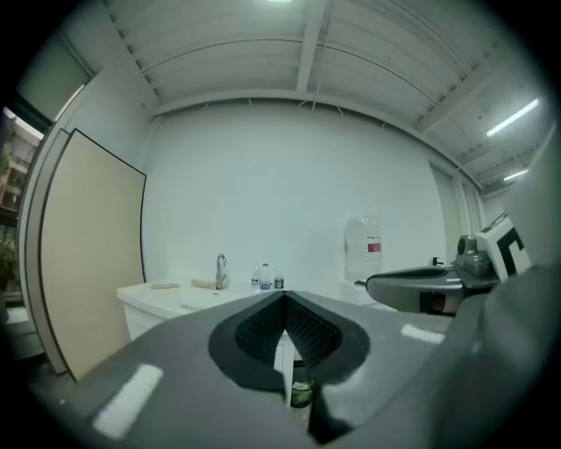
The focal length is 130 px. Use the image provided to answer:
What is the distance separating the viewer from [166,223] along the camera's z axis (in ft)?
3.212

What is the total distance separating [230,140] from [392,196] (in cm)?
178.0

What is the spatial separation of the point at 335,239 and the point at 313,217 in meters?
0.265

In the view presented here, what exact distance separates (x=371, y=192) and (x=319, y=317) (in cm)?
144.0

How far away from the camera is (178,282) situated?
83.4 cm

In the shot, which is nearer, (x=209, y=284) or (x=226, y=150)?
(x=209, y=284)

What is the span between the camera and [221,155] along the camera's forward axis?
1.107 m

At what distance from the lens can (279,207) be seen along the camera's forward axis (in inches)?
41.52

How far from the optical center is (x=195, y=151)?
1103 millimetres

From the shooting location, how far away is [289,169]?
1118mm

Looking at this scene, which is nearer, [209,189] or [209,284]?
[209,284]

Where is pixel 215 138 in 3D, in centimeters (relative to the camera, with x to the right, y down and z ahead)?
(-68.3, -88.4, 113.8)

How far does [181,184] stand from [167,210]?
0.910 ft

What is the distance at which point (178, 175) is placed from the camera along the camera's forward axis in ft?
3.453

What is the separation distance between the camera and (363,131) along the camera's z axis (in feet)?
4.242

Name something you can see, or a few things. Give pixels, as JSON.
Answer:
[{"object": "cabinet", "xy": [161, 302]}]

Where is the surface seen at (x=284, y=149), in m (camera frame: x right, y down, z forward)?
(0.027, -0.714, 1.154)
